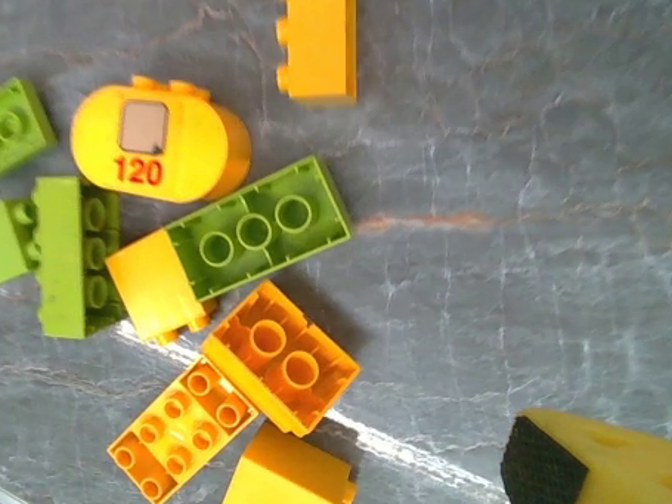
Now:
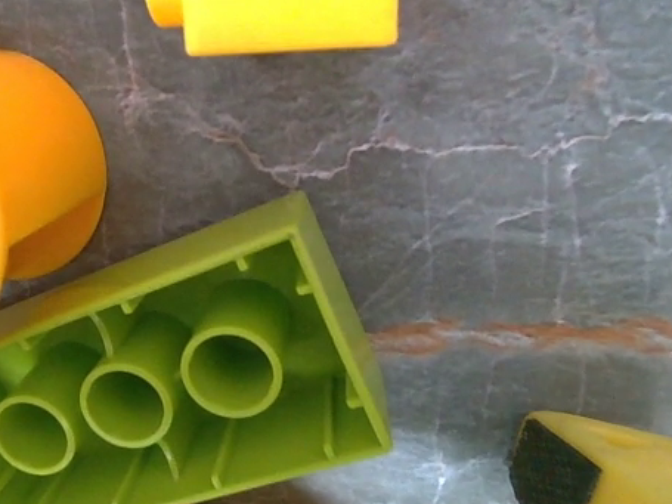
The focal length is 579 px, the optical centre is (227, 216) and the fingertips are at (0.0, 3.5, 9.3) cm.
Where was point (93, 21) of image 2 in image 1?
[252, 96]
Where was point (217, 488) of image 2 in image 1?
[288, 261]
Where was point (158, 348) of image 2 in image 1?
[267, 210]
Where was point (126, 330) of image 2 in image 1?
[255, 205]
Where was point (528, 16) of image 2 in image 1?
[411, 95]
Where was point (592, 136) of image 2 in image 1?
[439, 138]
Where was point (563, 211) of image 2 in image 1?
[431, 167]
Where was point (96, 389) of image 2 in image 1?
[243, 226]
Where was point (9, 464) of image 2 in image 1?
[206, 263]
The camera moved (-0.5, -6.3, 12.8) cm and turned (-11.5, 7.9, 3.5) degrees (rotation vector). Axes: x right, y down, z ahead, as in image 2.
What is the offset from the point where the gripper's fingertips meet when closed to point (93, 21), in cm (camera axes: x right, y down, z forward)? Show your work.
In image 1: (252, 96)
Lens distortion: small
With the camera's turn undone = (252, 96) rotated by (11.5, -7.9, -3.5) degrees = (159, -32)
Shift in x = 159 - 93 = 66 px
Pixels from centre = 159 - 227 = -68 px
Depth = (focal length * move right - pixels from centre * move ahead) / shift = (579 * (-0.5) - (-68) * 12.8) / 66 = (-289.5 - (-870.4)) / 66 = 580.9 / 66 = 8.8 cm
Right of the camera = (x - centre x) * depth / focal length = (93 - 227) * 8.8 / 579 = -2.0 cm
Down from the camera = (y - centre y) * depth / focal length = (21 - 216) * 8.8 / 579 = -3.0 cm
From the fingertips = (right, down, depth) - fingertips = (-2.0, -3.0, 8.8) - (0.0, 3.5, 9.3) = (-2.0, -6.5, -0.5) cm
If I closed now, would that point be between the fingertips? no
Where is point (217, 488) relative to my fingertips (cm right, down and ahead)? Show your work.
In image 1: (288, 261)
Lens distortion: small
With the camera's turn undone = (288, 261) rotated by (11.5, -7.9, -3.5) degrees = (207, 143)
Shift in y = 143 - 488 = -345 px
Pixels from centre = 143 - 216 = -73 px
Depth = (focal length * move down - pixels from centre * move ahead) / shift = (579 * (-6.3) - (-73) * 12.8) / (-345) = (-3647.7 - (-934.4)) / (-345) = -2713.3 / (-345) = 7.9 cm
Right of the camera = (x - centre x) * depth / focal length = (217 - 227) * 7.9 / 579 = -0.1 cm
Down from the camera = (y - centre y) * depth / focal length = (488 - 216) * 7.9 / 579 = 3.7 cm
From the fingertips = (right, down, depth) - fingertips = (-0.1, 3.7, 7.9) - (0.0, 3.5, 9.3) = (-0.1, 0.2, -1.4) cm
If I closed now, would that point be between the fingertips? yes
